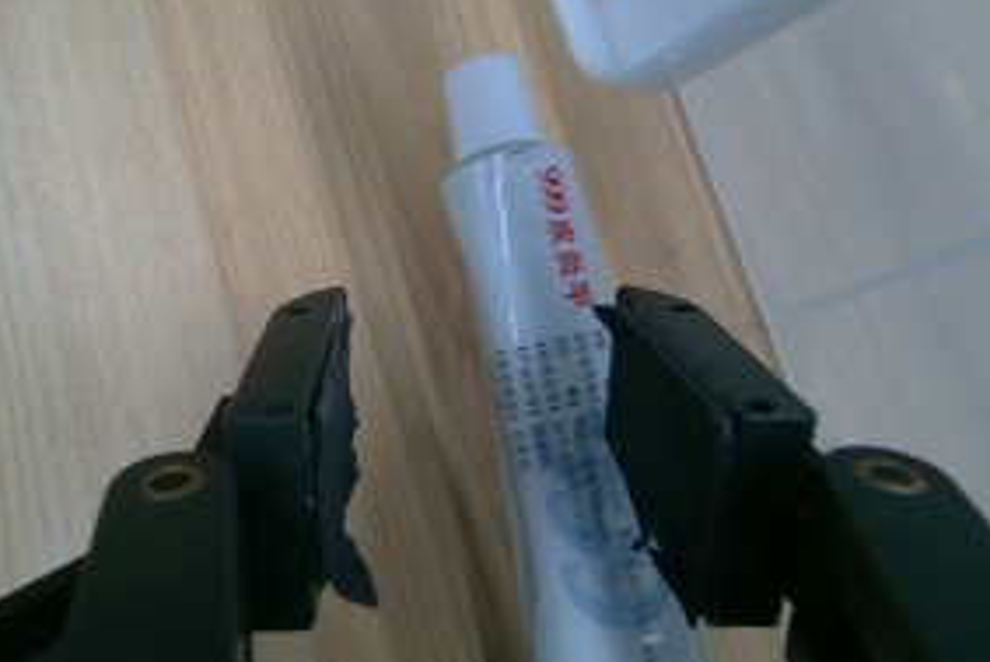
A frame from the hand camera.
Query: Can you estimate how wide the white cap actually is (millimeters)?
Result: 12
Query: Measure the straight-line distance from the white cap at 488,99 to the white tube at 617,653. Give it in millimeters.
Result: 74
